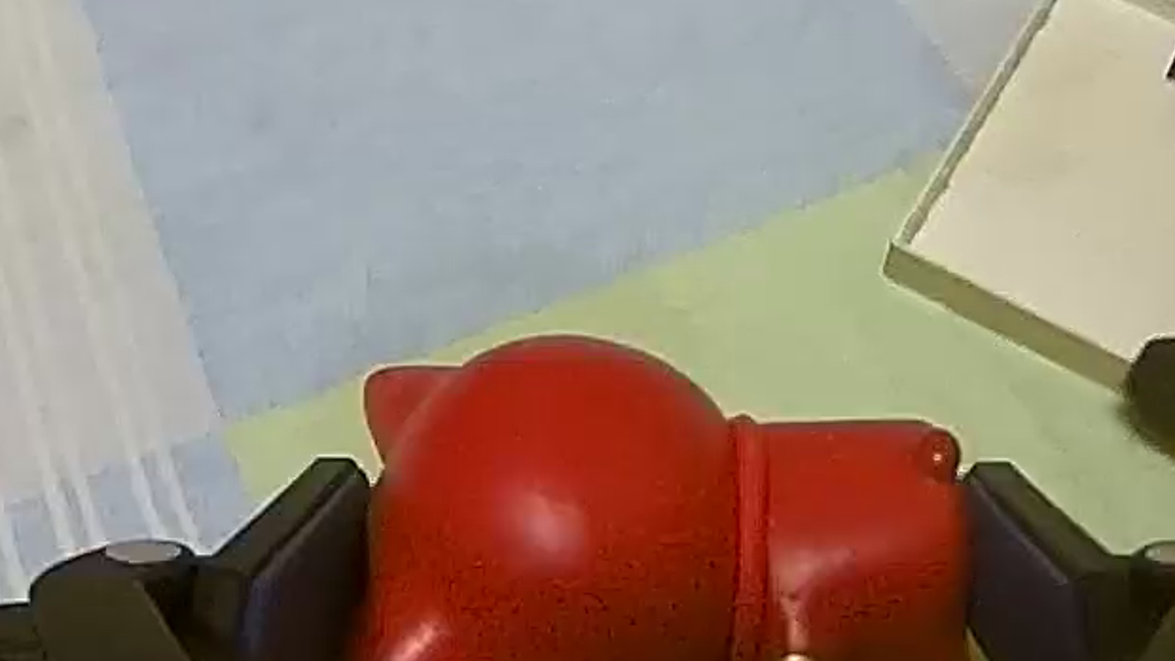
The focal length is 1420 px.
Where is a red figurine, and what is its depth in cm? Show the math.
Position in the image: (594, 550)
Edges: (370, 513), (964, 626)
Apparent span = √((964 − 370)² + (626 − 513)²) = 605 px
Actual span ≈ 6.0 cm
Distance from the camera = focal length × actual span / apparent span = 1420 × 6.0 / 605 = 14.1 cm
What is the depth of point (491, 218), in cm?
24.3
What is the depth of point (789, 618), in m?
0.13
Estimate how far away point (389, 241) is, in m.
0.24
